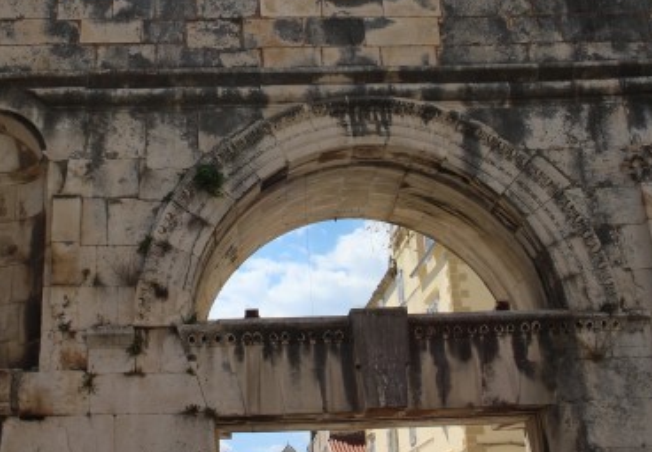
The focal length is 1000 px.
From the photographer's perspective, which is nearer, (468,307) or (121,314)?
(121,314)

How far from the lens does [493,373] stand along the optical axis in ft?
29.0

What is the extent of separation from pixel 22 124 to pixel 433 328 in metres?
4.10

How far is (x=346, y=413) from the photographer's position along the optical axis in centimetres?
876

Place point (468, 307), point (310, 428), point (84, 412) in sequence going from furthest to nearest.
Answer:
1. point (468, 307)
2. point (310, 428)
3. point (84, 412)

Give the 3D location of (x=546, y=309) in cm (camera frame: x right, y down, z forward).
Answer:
(193, 72, 921)

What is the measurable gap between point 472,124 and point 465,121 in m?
0.07

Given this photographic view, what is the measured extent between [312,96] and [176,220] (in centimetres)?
174

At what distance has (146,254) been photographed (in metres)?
8.52

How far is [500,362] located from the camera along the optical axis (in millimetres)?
8853

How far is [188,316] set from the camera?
8.51m

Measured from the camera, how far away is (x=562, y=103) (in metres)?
9.51

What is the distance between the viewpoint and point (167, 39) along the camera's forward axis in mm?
9252

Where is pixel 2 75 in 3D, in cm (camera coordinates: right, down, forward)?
(-297, -137, 887)

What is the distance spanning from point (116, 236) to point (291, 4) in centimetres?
284

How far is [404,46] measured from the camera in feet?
31.3

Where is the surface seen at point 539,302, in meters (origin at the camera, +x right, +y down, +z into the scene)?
(1.97, 0.69, 9.67)

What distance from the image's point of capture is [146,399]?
8205 mm

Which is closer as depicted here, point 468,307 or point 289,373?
point 289,373

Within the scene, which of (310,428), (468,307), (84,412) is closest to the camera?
(84,412)

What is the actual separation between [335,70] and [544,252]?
2.48 m

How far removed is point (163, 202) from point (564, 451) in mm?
3900

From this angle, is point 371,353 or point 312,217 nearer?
point 371,353
